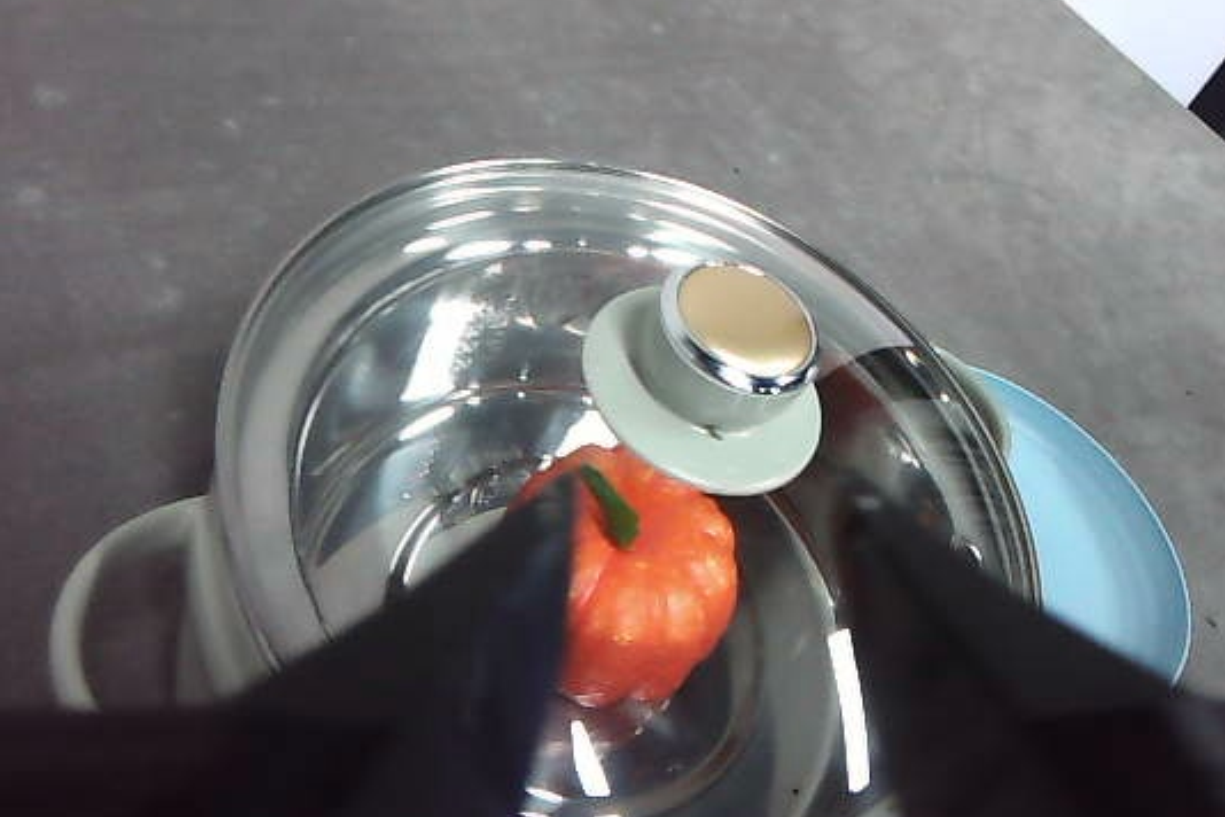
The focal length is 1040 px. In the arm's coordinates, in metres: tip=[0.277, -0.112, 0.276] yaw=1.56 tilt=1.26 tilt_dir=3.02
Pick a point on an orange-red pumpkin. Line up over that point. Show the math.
Orange-red pumpkin: at (645, 581)
Spot straight below the gripper: below the image
Gap right in the image ≈ 0.034 m
Gap up in the image ≈ 0.102 m
Image right, in the arm's axes = (cos(yaw), sin(yaw)) = (cos(1.56), sin(1.56)) = (0.011, 1.000)
Image up, in the arm's axes = (-sin(yaw), cos(yaw)) = (-1.000, 0.011)
Move = gap right × image right + gap up × image up = 0.034 × (0.011, 1.000) + 0.102 × (-1.000, 0.011) = (-0.102, 0.035) m
New position = tip + move = (0.277, -0.112) + (-0.102, 0.035) = (0.175, -0.077) m
Distance to move = √((-0.102)² + 0.035²) = 0.108 m
Lined up before the move (within 0.02 m)? 0.108 ≥ 0.02, so no
